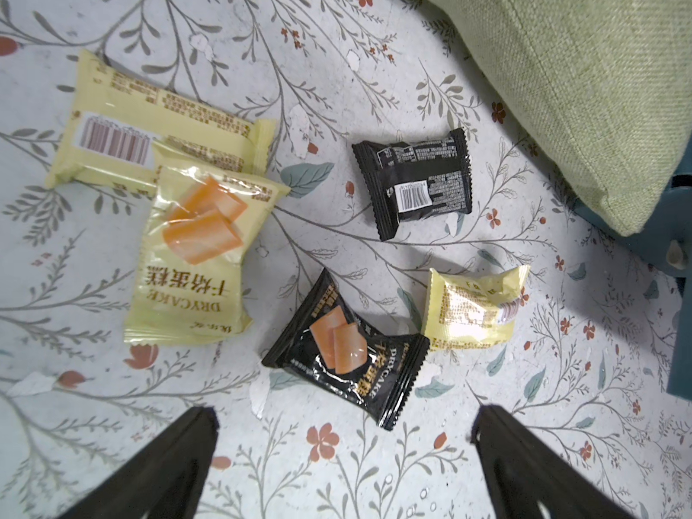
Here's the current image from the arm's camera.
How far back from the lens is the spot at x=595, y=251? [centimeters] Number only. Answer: 27
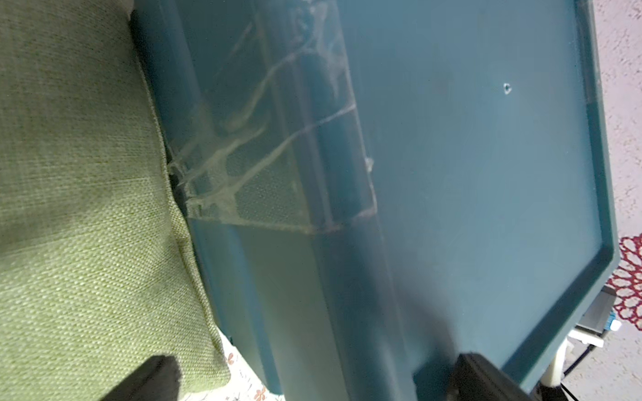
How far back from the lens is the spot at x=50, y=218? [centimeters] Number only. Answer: 12
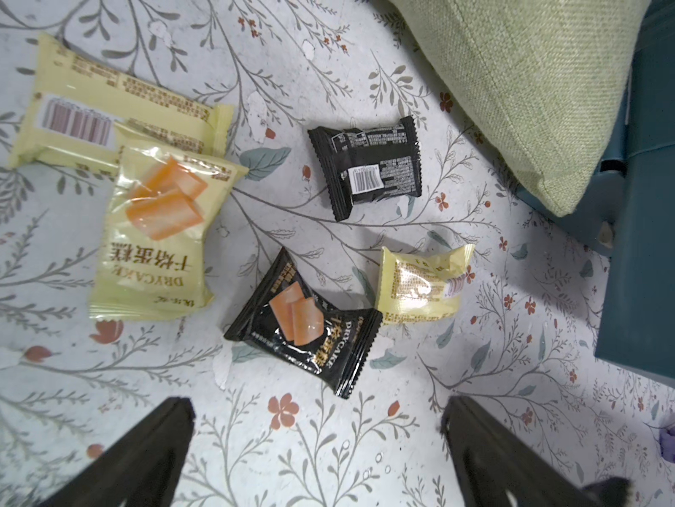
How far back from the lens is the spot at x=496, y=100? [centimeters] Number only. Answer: 17
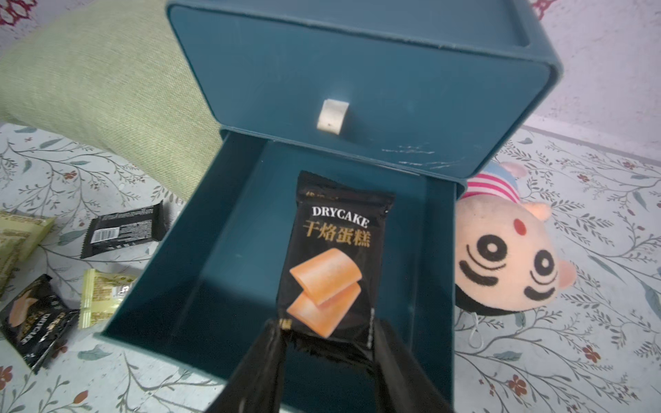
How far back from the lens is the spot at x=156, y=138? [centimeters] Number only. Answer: 24
